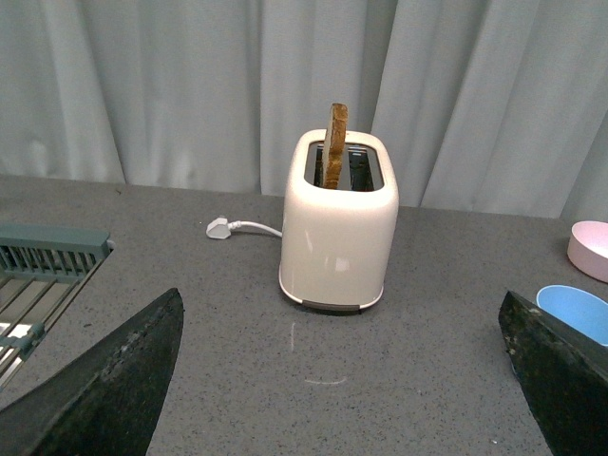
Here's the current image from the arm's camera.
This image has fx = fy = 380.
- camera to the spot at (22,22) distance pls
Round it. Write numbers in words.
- Fifty-nine centimetres.
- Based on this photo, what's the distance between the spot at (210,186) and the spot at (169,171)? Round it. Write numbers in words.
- Eight centimetres.
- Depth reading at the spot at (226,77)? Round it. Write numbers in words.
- Sixty-one centimetres.
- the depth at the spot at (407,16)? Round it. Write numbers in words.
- Fifty-three centimetres.
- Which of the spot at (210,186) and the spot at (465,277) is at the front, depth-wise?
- The spot at (465,277).
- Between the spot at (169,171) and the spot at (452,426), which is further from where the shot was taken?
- The spot at (169,171).
